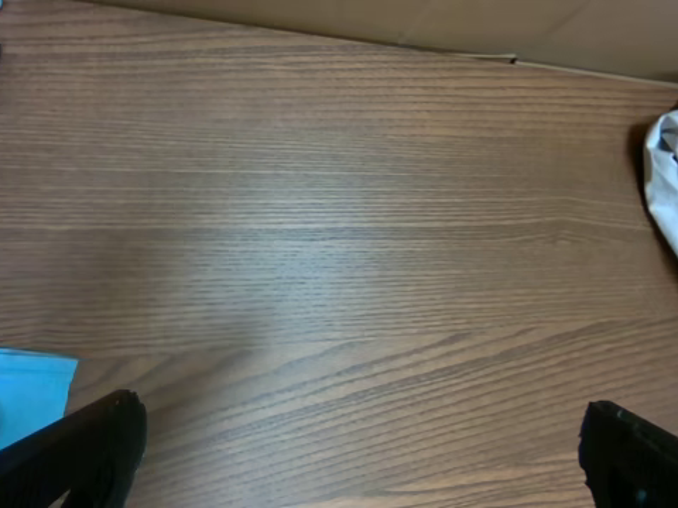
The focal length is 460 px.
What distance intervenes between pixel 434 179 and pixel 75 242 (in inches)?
11.17

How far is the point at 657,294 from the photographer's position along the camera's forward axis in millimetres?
465

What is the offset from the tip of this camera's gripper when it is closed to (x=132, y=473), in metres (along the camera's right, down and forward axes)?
(-0.047, 0.011, 0.000)

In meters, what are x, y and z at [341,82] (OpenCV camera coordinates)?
(0.002, -0.145, 0.390)

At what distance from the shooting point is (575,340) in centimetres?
43.1

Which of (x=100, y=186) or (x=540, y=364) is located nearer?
(x=100, y=186)

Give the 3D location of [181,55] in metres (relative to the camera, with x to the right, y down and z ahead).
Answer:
(-0.120, -0.151, 0.356)

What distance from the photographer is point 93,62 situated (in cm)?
33.9

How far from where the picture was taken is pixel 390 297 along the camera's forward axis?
1.260 ft

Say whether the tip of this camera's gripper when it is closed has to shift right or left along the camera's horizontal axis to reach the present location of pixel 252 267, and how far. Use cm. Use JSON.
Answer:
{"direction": "left", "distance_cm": 7.1}

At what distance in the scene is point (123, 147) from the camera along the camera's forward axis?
340 millimetres

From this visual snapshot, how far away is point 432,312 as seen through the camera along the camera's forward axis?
15.47 inches

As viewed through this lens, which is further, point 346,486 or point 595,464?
point 346,486

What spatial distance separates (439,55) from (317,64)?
0.390ft

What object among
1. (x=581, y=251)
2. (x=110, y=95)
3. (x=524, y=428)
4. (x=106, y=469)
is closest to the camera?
(x=106, y=469)

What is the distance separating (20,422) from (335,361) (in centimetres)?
21.2

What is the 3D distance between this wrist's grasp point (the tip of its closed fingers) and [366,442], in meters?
0.297

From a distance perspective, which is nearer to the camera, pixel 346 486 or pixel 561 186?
pixel 346 486

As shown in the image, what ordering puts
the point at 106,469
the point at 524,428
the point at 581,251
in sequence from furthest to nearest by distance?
1. the point at 581,251
2. the point at 524,428
3. the point at 106,469

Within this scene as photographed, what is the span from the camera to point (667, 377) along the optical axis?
18.05 inches

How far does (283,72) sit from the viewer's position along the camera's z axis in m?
0.377

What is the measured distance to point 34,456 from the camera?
0.068 metres

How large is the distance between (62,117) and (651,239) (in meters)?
0.552

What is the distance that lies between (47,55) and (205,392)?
0.863 ft

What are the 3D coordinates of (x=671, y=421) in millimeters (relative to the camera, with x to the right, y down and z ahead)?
(349, 176, 455)

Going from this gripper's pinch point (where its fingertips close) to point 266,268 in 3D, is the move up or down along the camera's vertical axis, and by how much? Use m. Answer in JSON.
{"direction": "up", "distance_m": 0.022}
